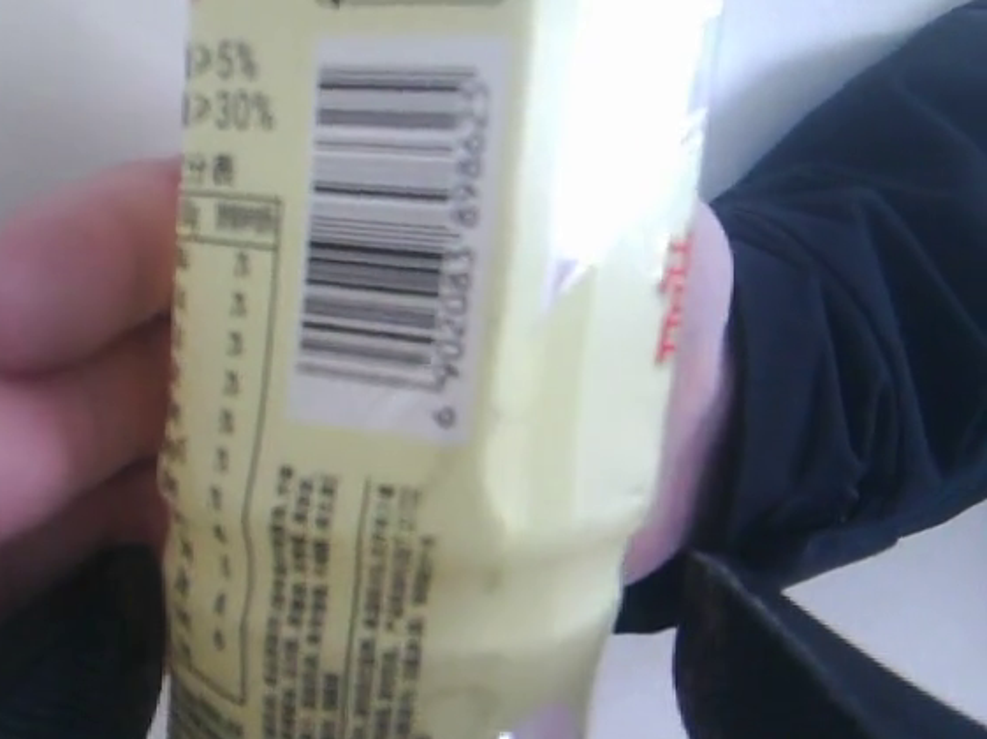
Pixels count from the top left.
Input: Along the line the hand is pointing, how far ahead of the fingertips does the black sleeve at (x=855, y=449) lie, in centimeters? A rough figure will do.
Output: 6 centimeters
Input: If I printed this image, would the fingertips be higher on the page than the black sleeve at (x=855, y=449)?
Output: no
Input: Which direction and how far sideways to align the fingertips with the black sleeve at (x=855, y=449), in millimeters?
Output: 88 millimeters right
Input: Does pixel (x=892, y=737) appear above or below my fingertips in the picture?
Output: below
